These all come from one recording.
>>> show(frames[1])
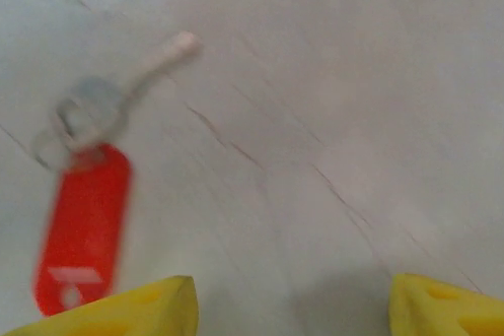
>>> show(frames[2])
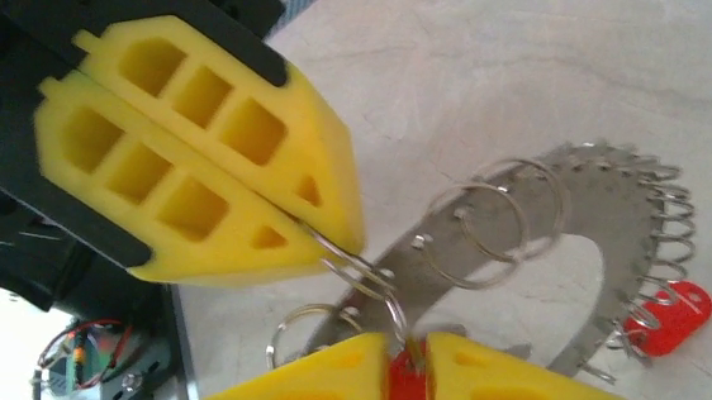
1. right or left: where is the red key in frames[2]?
right
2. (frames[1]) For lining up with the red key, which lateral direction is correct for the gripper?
left
